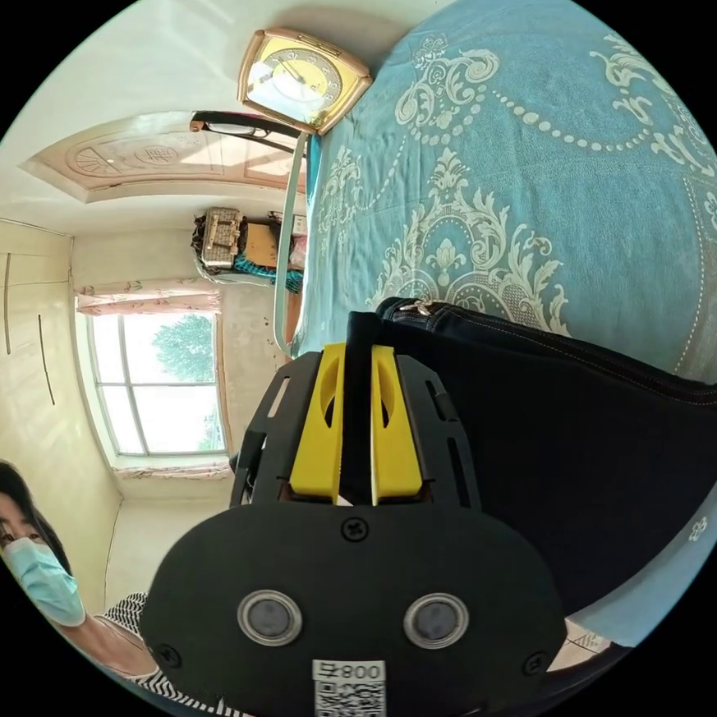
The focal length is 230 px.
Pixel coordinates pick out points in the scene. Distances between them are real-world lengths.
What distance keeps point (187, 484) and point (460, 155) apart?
4.884m

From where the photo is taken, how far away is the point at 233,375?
318.7 centimetres

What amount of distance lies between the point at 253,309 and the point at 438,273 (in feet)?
10.569

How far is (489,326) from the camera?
0.210 m

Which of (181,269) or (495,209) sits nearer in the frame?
(495,209)

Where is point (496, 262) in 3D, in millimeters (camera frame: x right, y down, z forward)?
(166, -114, 235)

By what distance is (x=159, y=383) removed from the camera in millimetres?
2765

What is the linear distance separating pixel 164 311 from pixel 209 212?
152.4cm

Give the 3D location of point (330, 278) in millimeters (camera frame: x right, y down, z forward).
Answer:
(-83, -236, 658)

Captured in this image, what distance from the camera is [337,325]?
0.612m

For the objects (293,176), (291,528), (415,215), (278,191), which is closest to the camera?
(291,528)

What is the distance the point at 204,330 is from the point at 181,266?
955 mm

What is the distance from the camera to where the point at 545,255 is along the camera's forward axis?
180 millimetres

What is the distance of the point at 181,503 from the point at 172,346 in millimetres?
2854

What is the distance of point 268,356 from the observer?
3.371 metres

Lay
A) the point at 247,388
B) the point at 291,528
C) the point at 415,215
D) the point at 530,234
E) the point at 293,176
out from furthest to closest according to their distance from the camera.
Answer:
1. the point at 247,388
2. the point at 293,176
3. the point at 415,215
4. the point at 530,234
5. the point at 291,528

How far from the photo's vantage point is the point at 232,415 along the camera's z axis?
333.3 cm

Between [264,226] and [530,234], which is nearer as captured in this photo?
[530,234]

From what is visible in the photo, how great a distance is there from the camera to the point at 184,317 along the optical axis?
8.771 ft

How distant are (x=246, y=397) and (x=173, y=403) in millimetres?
1247

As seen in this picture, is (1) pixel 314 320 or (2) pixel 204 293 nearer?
(1) pixel 314 320

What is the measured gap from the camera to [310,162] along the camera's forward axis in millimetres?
746

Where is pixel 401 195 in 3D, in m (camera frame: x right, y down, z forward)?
(0.082, -0.309, 0.373)
